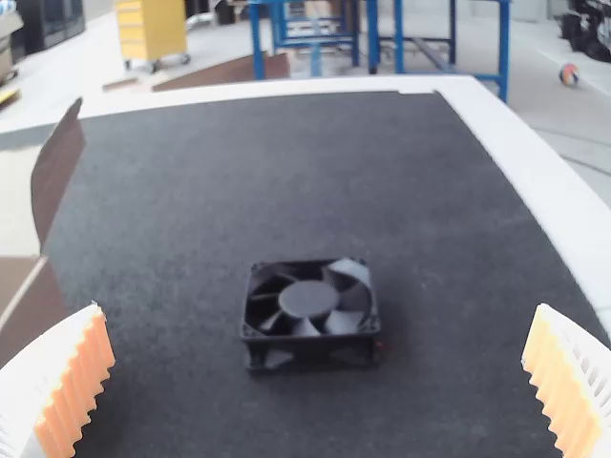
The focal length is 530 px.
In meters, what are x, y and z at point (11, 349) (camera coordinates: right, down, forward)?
(-0.188, 0.069, 0.271)

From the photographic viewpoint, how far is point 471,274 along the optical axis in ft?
1.444

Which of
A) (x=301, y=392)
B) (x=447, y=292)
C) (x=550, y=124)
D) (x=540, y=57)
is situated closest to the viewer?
(x=301, y=392)

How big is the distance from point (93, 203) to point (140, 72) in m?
4.967

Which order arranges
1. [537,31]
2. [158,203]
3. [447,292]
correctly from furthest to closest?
[537,31]
[158,203]
[447,292]

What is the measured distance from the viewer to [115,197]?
61.0 centimetres

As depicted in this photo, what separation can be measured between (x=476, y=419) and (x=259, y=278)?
0.195m

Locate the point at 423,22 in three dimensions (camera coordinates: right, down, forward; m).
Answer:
(1.402, -2.766, 6.017)

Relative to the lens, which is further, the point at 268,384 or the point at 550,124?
the point at 550,124

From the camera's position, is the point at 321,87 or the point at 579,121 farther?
the point at 579,121

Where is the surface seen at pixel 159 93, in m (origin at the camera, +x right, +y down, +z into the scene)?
(-0.325, -0.313, 1.043)

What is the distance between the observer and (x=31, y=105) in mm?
4460

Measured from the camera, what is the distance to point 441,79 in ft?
3.453

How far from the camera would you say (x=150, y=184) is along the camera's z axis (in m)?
0.636

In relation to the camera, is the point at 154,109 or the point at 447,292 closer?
the point at 447,292

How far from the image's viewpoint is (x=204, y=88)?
1.049 meters

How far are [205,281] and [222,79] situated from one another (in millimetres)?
2971

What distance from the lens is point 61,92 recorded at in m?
4.718

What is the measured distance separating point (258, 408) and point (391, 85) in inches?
31.69

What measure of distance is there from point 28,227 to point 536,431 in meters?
0.388

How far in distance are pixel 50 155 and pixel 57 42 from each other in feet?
28.353

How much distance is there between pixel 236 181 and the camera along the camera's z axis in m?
0.626

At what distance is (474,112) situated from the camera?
84.9cm
